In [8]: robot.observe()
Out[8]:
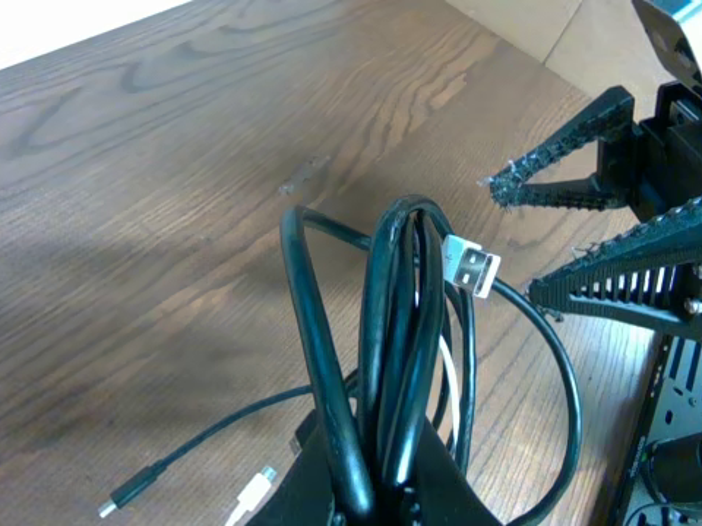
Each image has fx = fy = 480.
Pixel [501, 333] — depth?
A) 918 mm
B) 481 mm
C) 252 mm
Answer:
B)
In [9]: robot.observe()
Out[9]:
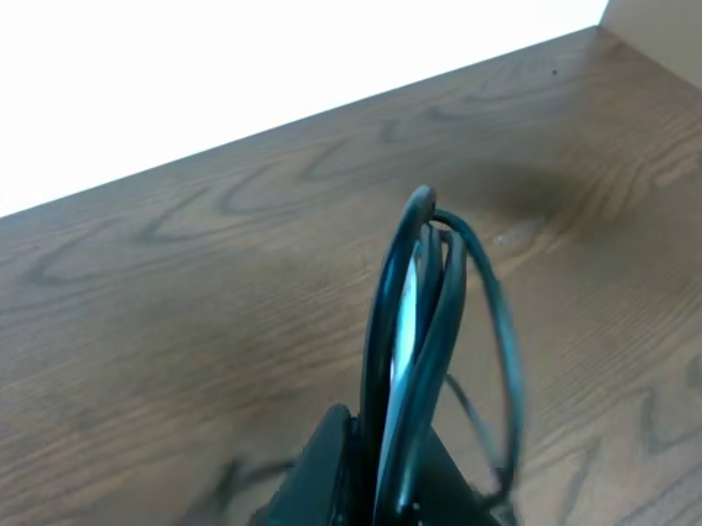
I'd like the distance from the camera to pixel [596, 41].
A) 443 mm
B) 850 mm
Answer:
B)
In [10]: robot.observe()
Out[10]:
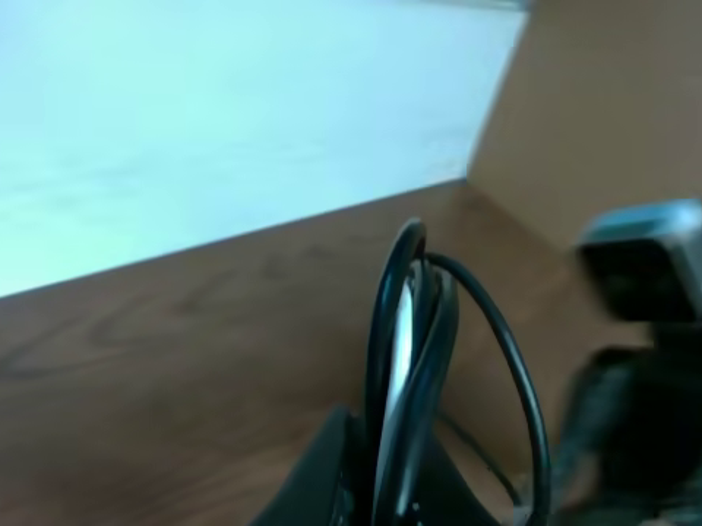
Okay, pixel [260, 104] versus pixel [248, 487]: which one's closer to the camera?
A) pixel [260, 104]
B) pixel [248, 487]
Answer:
B)
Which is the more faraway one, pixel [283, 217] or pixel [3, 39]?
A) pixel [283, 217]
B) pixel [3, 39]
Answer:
A)
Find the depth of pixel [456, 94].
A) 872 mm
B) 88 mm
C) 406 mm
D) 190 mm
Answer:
A)
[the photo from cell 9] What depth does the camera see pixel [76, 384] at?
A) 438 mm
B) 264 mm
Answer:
A)
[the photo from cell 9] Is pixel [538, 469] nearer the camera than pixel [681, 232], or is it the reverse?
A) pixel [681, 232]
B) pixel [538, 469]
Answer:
B)
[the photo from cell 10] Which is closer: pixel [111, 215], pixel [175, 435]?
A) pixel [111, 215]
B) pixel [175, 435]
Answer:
B)
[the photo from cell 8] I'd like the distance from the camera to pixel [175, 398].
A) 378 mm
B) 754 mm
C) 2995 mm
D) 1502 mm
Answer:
A)
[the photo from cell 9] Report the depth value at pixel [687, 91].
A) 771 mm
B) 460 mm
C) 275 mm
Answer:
A)
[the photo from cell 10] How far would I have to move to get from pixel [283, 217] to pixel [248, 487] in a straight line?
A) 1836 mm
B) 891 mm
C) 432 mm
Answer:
C)
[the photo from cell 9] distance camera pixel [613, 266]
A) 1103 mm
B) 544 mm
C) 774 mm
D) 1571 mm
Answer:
B)
